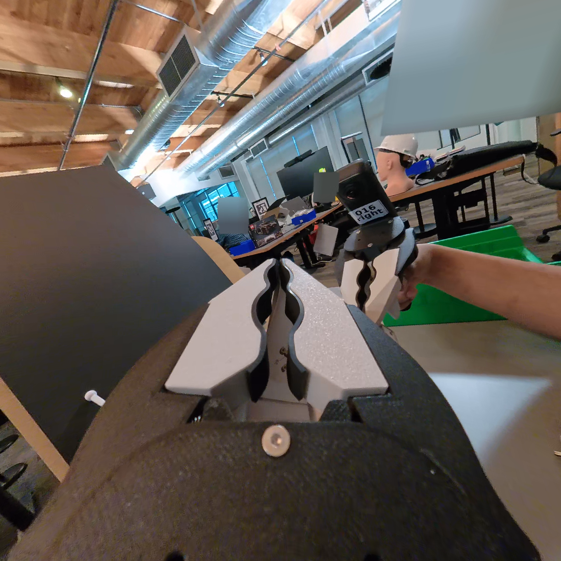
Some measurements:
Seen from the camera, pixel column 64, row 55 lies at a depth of 240.8 centimetres.
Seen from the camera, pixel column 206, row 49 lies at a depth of 237.7 centimetres.
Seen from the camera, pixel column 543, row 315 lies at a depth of 29.4 centimetres.
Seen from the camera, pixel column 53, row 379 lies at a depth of 25.5 centimetres.
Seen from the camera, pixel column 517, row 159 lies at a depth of 119.3 centimetres.
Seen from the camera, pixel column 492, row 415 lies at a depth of 29.0 centimetres.
